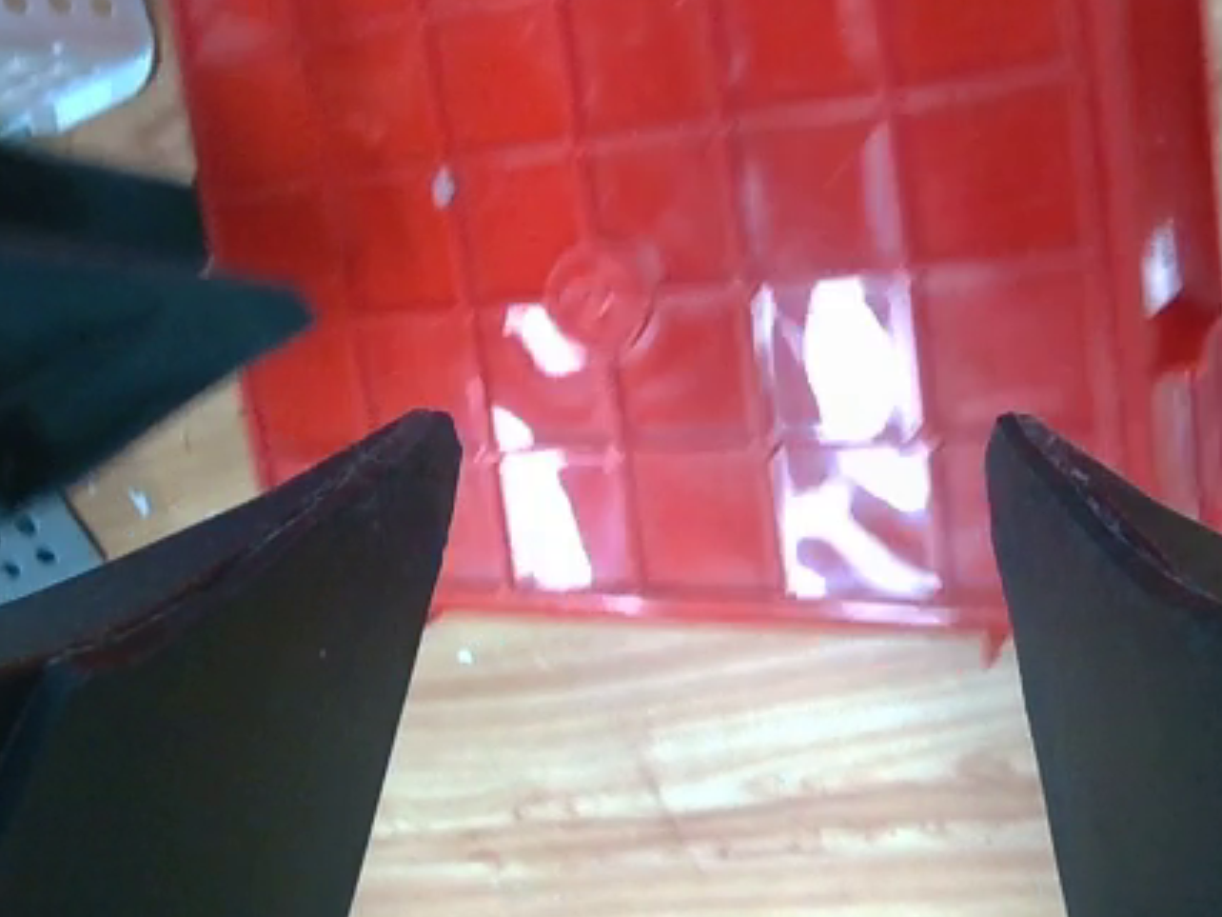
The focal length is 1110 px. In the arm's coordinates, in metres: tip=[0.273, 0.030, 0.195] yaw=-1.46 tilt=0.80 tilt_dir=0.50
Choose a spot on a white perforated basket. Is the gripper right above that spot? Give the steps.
White perforated basket: pixel (4, 9)
Spot straight below the gripper: (914, 316)
Error right in the picture ≈ -0.320 m
Error up in the picture ≈ 0.082 m
Picture right, in the arm's axes = (cos(yaw), sin(yaw)) = (cos(-1.46), sin(-1.46)) = (0.111, -0.994)
Picture up, in the arm's axes = (-sin(yaw), cos(yaw)) = (0.994, 0.111)
Move = error right × picture right + error up × picture up = -0.320 × (0.111, -0.994) + 0.082 × (0.994, 0.111) = (0.046, 0.327) m
Target = tip + move = (0.273, 0.030) + (0.046, 0.327) = (0.319, 0.357) m
Length of the move = √(0.046² + 0.327²) = 0.330 m
Lined up (within 0.02 m)? 0.330 ≥ 0.02, so no
